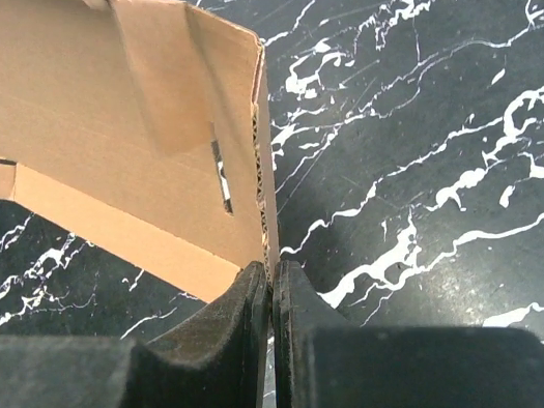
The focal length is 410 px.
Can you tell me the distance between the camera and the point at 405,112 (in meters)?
0.233

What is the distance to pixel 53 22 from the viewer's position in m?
0.164

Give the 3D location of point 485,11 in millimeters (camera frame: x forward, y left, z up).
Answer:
(234, -124, 112)

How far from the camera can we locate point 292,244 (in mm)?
234

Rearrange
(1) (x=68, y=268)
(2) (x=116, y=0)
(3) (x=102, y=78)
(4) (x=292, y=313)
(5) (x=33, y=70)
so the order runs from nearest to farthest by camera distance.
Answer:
1. (4) (x=292, y=313)
2. (2) (x=116, y=0)
3. (3) (x=102, y=78)
4. (5) (x=33, y=70)
5. (1) (x=68, y=268)

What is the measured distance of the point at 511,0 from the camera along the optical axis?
230 mm

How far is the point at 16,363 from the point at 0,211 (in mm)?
356

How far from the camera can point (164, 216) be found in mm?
245

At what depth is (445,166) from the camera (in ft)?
0.708

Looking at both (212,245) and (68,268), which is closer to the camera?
(212,245)

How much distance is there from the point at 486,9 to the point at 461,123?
74mm

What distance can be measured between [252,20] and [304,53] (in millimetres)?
53

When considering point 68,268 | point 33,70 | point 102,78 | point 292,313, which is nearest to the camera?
point 292,313

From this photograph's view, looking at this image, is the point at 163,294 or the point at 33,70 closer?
the point at 33,70

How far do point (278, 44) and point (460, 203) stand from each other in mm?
161

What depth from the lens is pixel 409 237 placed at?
0.211m

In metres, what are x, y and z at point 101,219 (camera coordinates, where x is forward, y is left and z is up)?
(0.276, 0.113, -0.010)

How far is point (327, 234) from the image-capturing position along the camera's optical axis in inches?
8.98

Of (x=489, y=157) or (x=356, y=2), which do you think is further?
(x=356, y=2)

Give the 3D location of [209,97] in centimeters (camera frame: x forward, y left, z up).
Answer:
(14.7, 2.2, 3.7)

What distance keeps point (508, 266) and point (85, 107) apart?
0.220 metres

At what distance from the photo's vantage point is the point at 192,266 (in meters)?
0.246

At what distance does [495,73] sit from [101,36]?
0.650 feet
